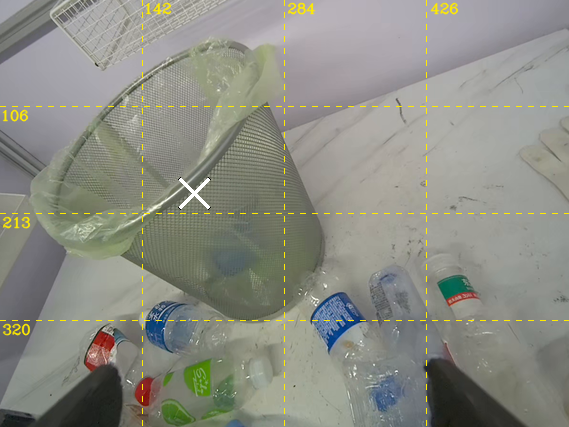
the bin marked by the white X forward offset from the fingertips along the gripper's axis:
0.179 m.
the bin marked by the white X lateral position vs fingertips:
0.060 m left.
